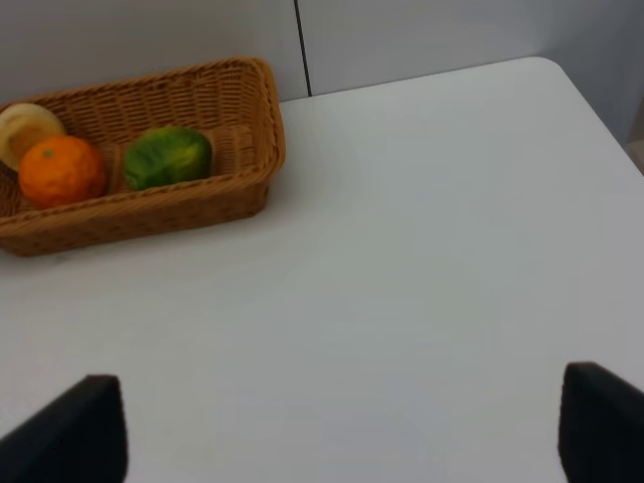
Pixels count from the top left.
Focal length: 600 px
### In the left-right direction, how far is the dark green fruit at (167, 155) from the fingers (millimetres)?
left 136 millimetres

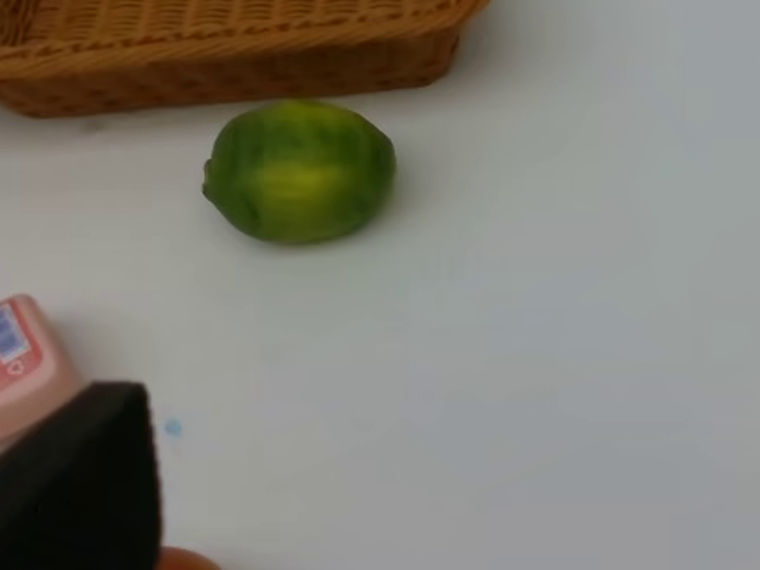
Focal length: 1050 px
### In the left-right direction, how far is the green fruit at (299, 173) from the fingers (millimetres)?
left 84 millimetres

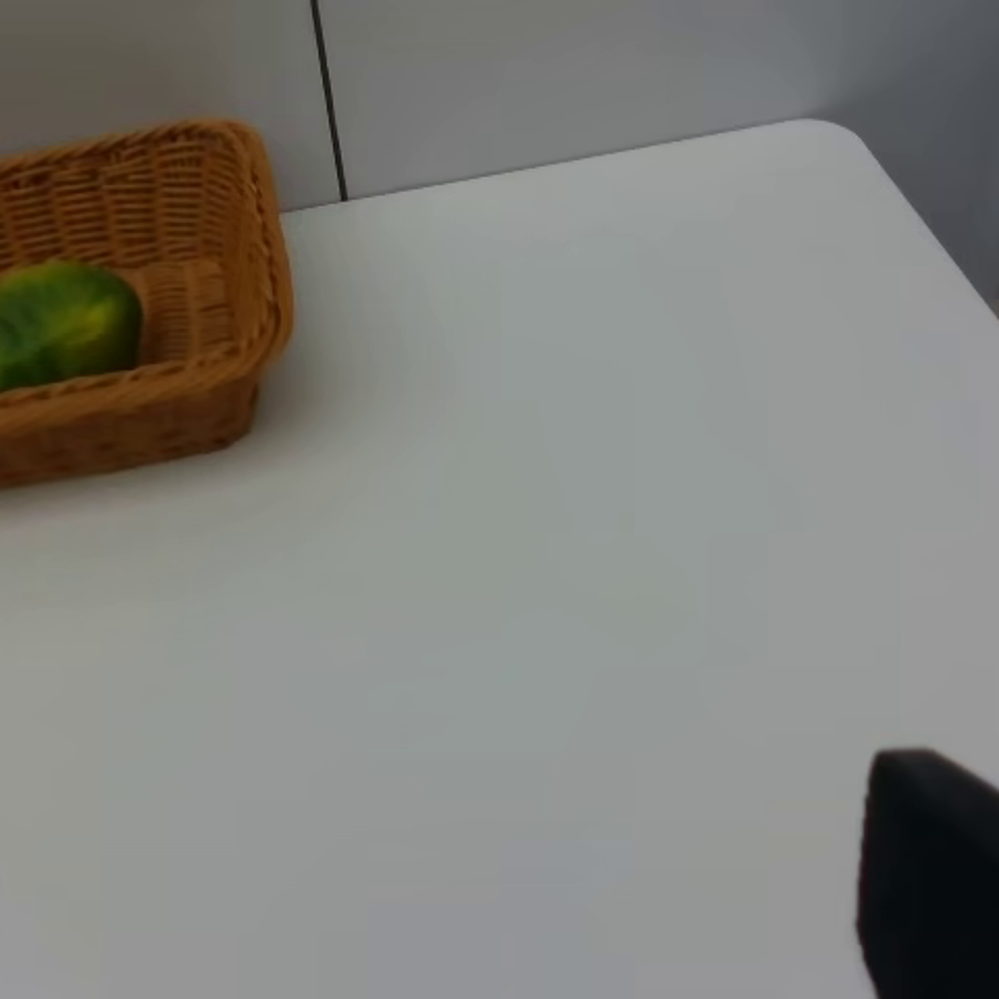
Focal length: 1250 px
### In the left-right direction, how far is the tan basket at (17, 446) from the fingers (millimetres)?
left 147 millimetres

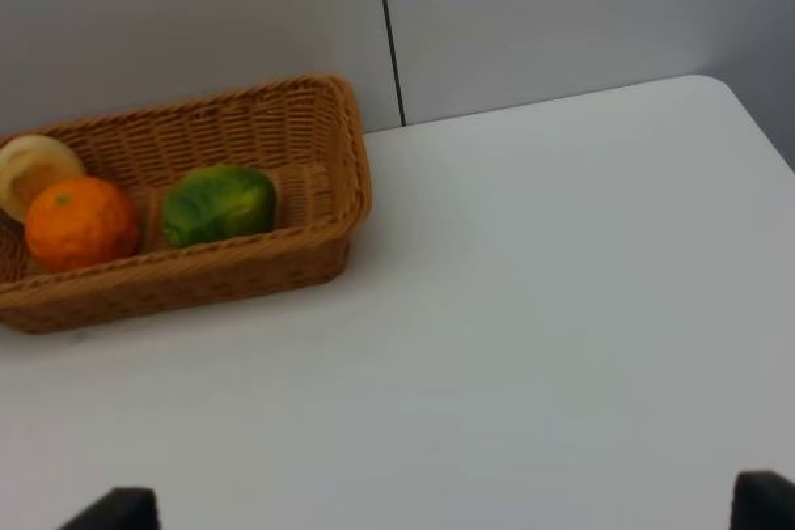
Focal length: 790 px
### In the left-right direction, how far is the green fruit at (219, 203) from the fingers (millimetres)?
left 135 millimetres

